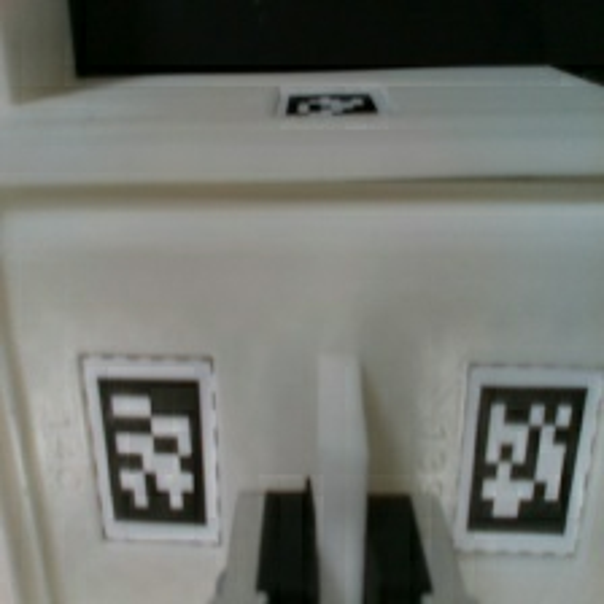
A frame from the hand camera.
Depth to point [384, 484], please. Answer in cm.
7.8cm.
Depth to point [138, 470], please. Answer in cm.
7.9cm.
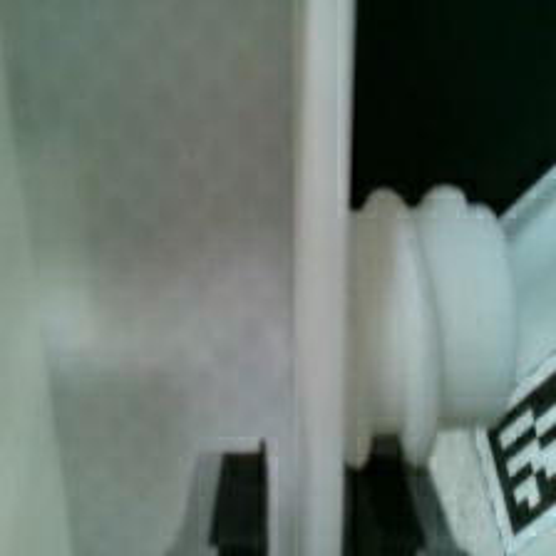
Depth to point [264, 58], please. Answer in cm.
8.3cm.
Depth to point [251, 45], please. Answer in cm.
8.2cm.
